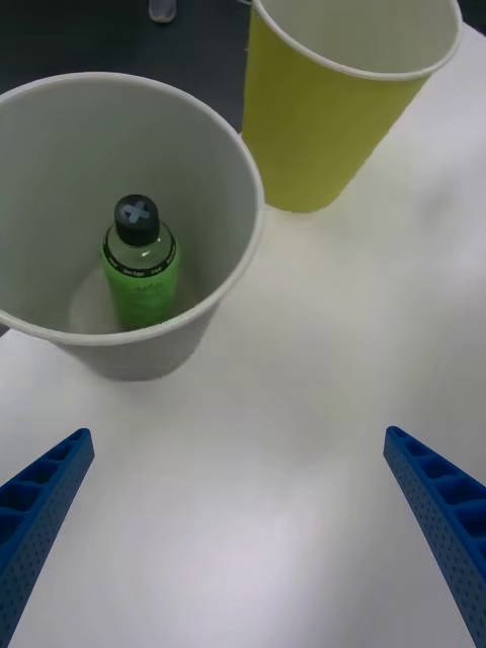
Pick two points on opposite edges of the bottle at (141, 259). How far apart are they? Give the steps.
Real span ~ 5.9 cm
Edges: (105, 270), (177, 249)
Span in pixels = sqrt((177 - 105)**2 + (270 - 249)**2) = 75 px
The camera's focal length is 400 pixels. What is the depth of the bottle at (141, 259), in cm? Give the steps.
Depth = focal length * real span / span in pixels = 400 * 5.9 / 75 = 31.5 cm
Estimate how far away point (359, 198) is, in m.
0.581
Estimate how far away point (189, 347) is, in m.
0.373
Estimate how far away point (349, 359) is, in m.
0.486
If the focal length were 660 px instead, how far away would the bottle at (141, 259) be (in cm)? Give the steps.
Depth = focal length * real span / span in pixels = 660 * 5.9 / 75 = 51.9 cm
